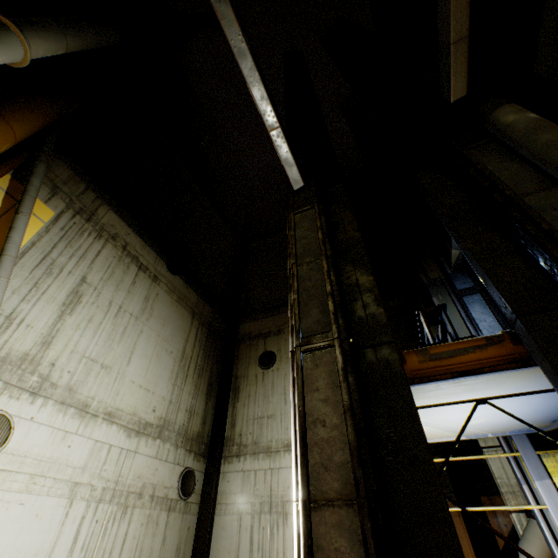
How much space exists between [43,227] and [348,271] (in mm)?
7396

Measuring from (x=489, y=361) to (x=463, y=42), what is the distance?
15.3 ft

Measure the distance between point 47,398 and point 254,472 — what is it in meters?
6.37

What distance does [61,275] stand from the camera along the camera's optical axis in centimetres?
694

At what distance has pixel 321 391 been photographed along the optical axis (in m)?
3.04

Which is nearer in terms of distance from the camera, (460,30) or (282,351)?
(460,30)

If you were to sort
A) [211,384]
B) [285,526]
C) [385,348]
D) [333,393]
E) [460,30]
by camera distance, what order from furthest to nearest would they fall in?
1. [211,384]
2. [285,526]
3. [460,30]
4. [385,348]
5. [333,393]

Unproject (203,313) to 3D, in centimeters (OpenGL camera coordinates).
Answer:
(-325, -148, -1202)

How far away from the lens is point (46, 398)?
5.93 meters

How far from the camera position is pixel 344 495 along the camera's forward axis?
2379 millimetres

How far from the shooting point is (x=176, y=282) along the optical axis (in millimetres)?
10938

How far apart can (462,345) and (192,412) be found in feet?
29.8

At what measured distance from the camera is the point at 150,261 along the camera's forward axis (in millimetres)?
9930

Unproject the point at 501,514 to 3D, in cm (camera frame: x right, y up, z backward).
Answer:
(505, -534, -632)

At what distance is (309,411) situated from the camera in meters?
2.96

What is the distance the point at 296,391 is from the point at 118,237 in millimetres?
8294

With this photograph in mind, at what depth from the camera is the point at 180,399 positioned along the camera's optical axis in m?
9.40

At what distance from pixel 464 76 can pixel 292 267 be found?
13.7ft

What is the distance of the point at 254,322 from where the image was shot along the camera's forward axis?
43.8ft

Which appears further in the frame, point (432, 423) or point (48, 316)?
point (48, 316)

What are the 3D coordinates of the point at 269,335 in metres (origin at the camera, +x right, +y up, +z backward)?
(-0.41, -2.50, -12.42)

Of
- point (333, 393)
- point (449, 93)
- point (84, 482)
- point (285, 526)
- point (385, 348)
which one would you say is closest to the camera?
point (333, 393)
